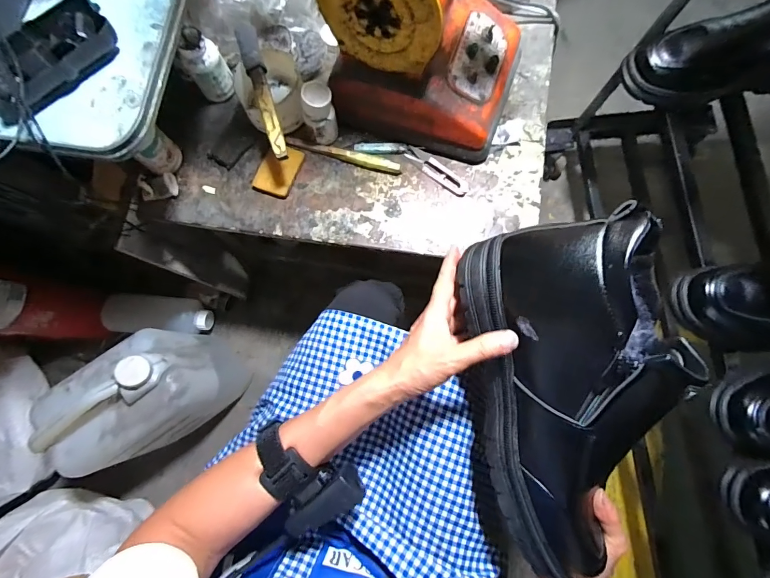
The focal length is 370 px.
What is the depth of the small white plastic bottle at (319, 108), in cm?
48.7
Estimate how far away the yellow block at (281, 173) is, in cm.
50.6
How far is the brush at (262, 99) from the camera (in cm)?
45.5
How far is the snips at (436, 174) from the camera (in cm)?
51.4
